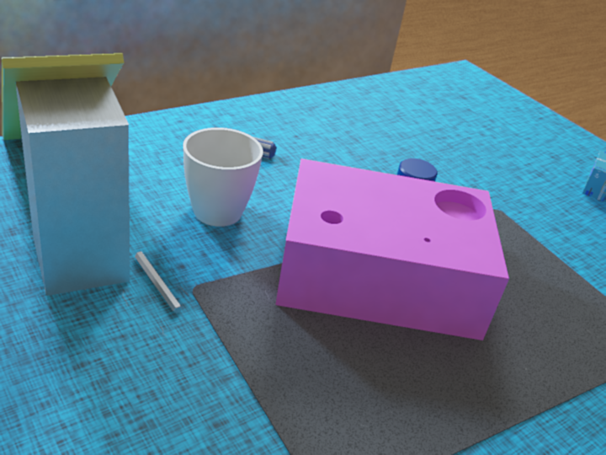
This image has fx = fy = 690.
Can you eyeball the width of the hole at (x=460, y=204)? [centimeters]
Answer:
Approximately 4.6 cm
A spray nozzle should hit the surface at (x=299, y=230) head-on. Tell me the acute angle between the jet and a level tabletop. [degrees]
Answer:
Approximately 90°
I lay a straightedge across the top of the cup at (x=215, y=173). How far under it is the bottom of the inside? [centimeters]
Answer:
Approximately 6.9 cm
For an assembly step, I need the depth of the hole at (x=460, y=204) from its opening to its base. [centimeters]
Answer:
Approximately 1.3 cm
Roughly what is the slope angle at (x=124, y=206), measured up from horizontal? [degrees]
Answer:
Approximately 90°
